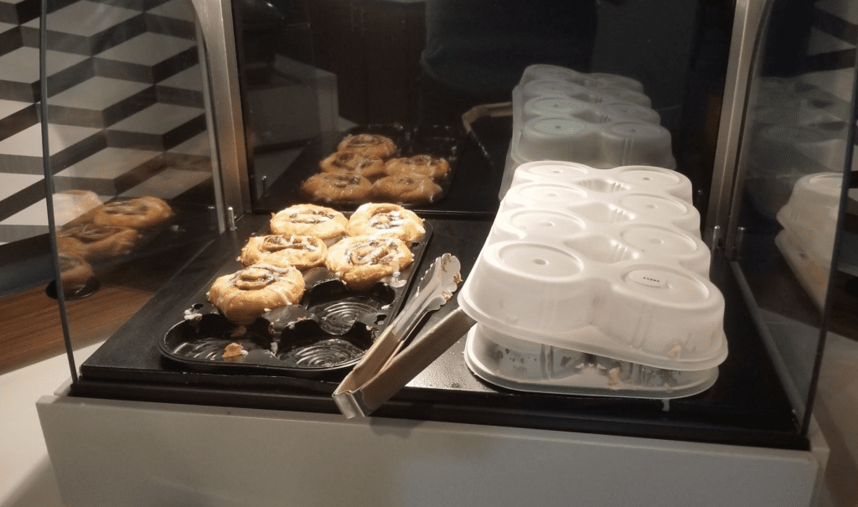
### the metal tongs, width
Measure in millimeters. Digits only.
48

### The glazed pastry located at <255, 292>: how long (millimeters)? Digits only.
94

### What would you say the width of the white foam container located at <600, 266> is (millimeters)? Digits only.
210

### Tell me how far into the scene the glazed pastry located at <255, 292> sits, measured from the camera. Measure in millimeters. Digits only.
1031

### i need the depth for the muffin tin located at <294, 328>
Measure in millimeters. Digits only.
1004

